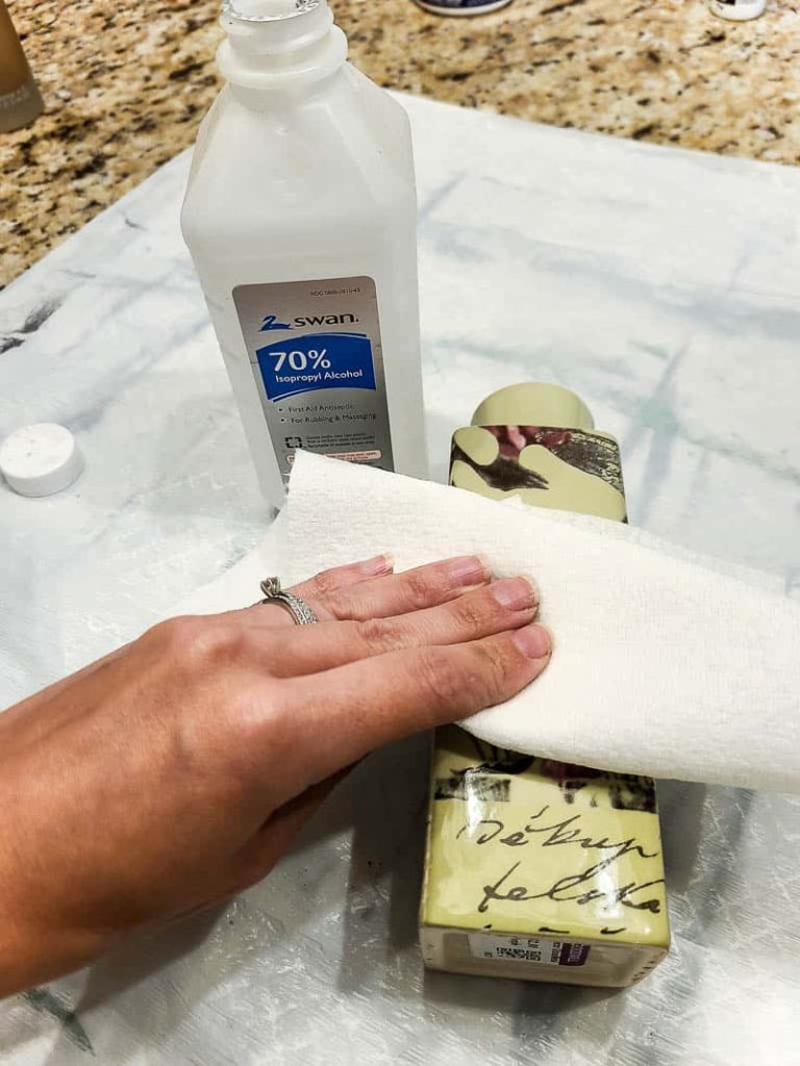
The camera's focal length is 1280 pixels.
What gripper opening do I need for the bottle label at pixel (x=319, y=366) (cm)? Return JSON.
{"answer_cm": 4.3}

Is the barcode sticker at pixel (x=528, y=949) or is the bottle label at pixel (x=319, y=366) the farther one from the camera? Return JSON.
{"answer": "bottle label"}

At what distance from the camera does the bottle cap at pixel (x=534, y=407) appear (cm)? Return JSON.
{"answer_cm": 45.3}

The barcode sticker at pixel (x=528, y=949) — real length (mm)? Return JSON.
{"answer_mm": 32}

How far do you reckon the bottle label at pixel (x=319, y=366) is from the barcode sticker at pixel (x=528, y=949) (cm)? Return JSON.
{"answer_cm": 19.8}

